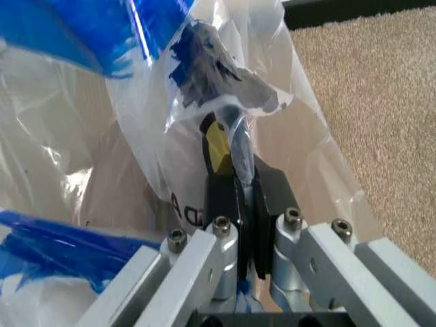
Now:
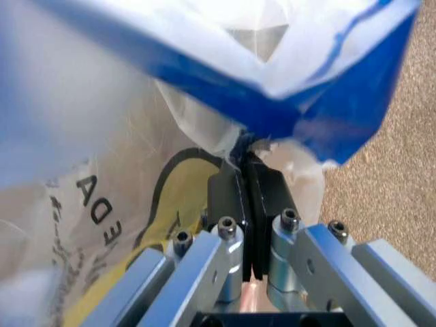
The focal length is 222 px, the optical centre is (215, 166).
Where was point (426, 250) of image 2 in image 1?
[431, 252]
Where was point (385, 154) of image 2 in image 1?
[397, 155]
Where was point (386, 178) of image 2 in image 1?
[396, 178]
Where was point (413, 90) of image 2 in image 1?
[429, 95]
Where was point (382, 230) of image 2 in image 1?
[389, 228]
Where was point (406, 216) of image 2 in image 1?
[413, 217]
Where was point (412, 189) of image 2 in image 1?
[421, 191]
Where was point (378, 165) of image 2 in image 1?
[389, 165]
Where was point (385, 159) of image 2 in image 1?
[396, 159]
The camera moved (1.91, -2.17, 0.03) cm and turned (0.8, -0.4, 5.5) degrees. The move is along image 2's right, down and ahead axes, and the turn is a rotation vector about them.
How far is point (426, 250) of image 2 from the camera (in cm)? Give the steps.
Same point in image 1: (431, 252)
Lens distortion: small, but non-square pixels can throw off triangulation
Estimated depth: about 28.5 cm
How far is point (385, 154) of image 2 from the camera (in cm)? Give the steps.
Same point in image 1: (397, 155)
Lens distortion: small
Corrected for the turn = (397, 155) rotated by (-0.8, 0.4, -5.5) degrees = (398, 141)
Parallax in x = 398 - 385 = 13 px
Pixels from centre = 398 - 215 = 183 px
Depth = (focal length * move right - pixels from centre * move ahead) / parallax = (222 * 1.91 - 183 * 0.03) / 13 = (424.02 - 5.49) / 13 = 418.53 / 13 = 32.2 cm
